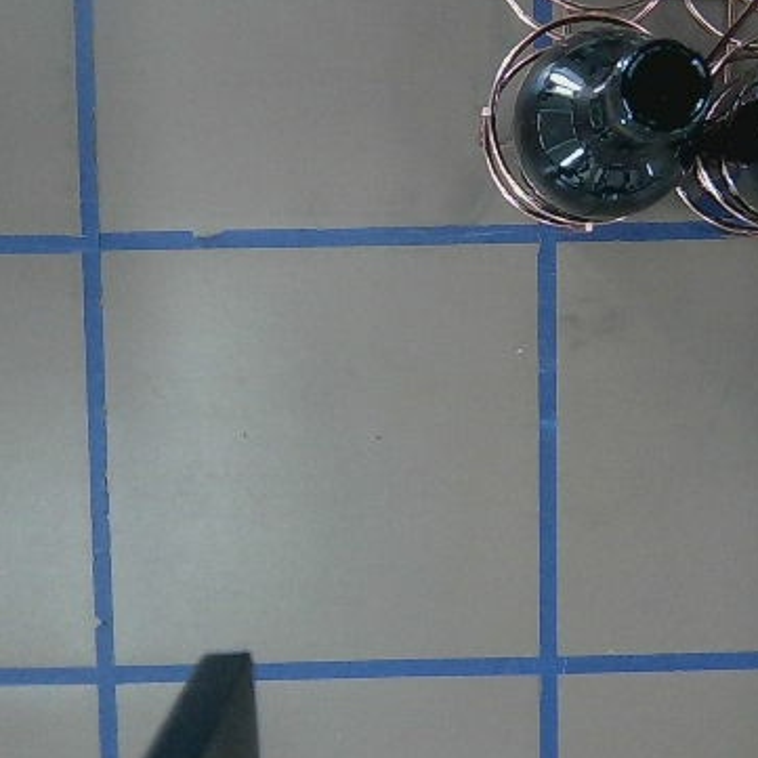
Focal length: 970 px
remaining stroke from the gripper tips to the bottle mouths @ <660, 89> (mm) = 116
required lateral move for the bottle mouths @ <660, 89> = right
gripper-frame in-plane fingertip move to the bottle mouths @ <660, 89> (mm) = 39 right / 109 up
